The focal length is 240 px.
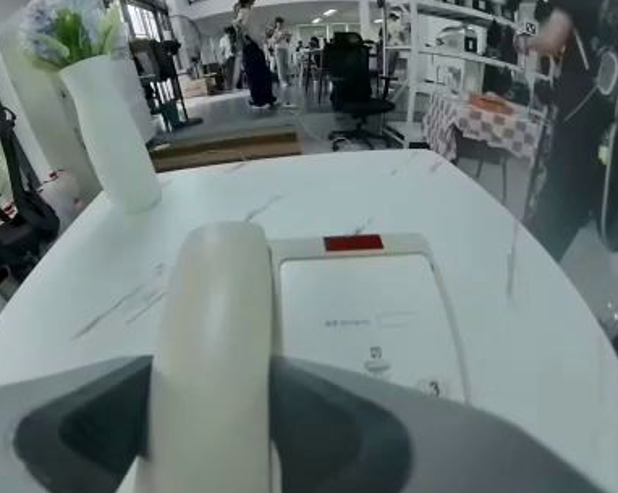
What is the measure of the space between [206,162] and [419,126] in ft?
7.73

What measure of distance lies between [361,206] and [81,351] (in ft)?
1.21

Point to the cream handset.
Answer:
(219, 312)

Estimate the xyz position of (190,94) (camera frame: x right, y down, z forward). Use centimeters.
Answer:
(-249.5, -361.0, 464.7)

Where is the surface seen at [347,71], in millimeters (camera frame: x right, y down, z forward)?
(506, -1773, 2340)

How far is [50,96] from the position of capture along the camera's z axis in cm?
95.0

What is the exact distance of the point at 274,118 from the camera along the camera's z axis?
282.1 centimetres

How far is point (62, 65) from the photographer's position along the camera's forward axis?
15.7 centimetres

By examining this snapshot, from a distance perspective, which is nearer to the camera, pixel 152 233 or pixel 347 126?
pixel 152 233

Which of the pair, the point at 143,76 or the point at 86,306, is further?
the point at 143,76

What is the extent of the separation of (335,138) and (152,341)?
290.4 centimetres

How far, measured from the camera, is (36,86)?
33.74 inches

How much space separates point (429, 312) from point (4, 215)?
6.531 feet

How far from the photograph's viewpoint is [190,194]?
0.36m

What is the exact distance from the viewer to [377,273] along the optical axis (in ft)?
0.53

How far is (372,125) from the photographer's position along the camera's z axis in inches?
114.01

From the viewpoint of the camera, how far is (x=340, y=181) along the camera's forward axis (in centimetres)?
39.6
